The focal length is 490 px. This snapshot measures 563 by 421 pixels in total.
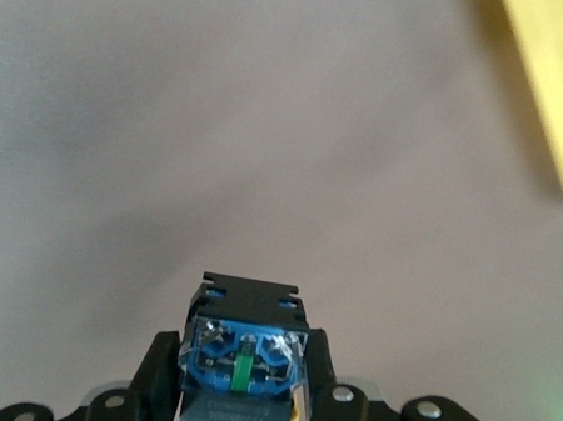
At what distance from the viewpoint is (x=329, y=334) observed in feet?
1.21

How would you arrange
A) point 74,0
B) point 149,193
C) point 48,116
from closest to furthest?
1. point 74,0
2. point 48,116
3. point 149,193

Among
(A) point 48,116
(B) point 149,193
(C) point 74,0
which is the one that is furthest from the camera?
(B) point 149,193

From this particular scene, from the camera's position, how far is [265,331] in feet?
0.45

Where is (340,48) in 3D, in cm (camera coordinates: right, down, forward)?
(3.1, -8.6, 25.2)

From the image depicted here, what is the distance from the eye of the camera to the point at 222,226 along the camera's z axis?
30.2cm

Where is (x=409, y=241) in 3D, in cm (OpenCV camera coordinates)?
(8.7, 2.1, 33.1)

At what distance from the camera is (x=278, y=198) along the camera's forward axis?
0.30 m

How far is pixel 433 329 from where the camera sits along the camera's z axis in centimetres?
38.3

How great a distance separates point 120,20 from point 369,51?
129mm

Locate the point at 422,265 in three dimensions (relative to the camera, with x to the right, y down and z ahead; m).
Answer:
(0.099, 0.038, 0.345)

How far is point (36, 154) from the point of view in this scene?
258 millimetres

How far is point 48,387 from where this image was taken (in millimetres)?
356

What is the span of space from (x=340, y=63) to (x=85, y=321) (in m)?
0.24

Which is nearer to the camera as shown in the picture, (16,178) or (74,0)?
(74,0)

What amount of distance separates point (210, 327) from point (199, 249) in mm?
173

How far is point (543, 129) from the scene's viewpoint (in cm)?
29.7

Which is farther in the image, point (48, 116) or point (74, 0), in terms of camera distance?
point (48, 116)

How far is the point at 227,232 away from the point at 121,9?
143 millimetres

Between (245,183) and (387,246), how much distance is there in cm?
11.0

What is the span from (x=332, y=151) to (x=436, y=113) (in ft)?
0.21

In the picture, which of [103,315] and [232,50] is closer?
[232,50]

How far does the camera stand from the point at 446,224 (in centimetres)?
32.8
